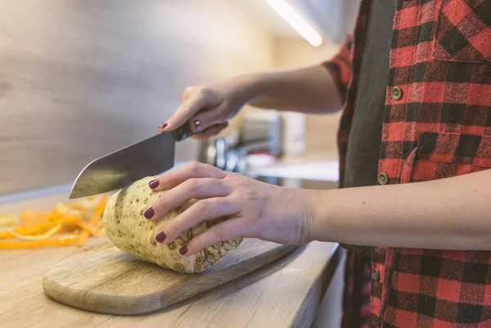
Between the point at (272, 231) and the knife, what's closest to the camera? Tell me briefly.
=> The point at (272, 231) is nearer the lens.
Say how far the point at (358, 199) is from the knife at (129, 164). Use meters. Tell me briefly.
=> About 0.327 m, straight-line.
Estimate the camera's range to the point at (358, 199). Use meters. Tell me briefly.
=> Looks like 0.766 m.
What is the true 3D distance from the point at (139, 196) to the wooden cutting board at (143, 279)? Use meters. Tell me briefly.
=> Somewhere around 0.109 m.
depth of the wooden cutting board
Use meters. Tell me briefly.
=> It's 0.794 m away.
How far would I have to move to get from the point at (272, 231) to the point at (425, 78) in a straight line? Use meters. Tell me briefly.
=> Somewhere around 0.276 m.
